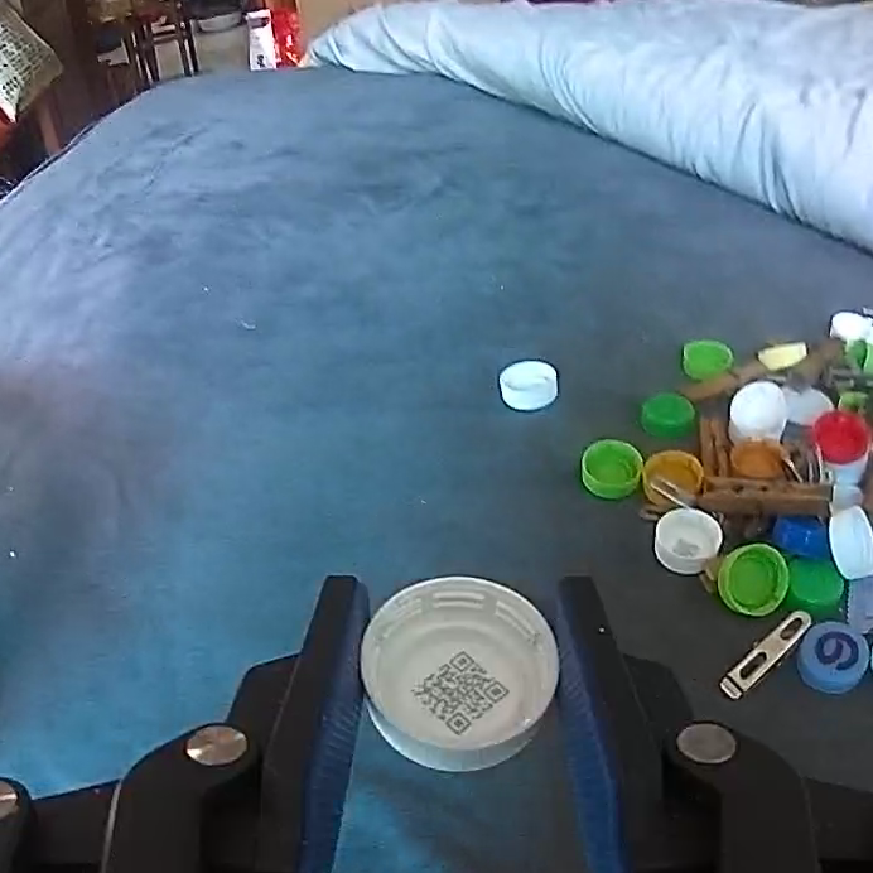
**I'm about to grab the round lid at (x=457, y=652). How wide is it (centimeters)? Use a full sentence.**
A gripper closing on the round lid at (x=457, y=652) needs an opening of about 2.8cm.

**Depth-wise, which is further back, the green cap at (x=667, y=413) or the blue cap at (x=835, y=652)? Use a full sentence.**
Comparing how far the green cap at (x=667, y=413) and the blue cap at (x=835, y=652) are from the camera, the farther is the green cap.

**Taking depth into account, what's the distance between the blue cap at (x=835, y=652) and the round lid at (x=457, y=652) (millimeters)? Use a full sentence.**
The distance separating the blue cap at (x=835, y=652) and the round lid at (x=457, y=652) is roughly 245mm.

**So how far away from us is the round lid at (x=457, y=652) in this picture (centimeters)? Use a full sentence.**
From the lens, the round lid at (x=457, y=652) is about 10.8cm away.

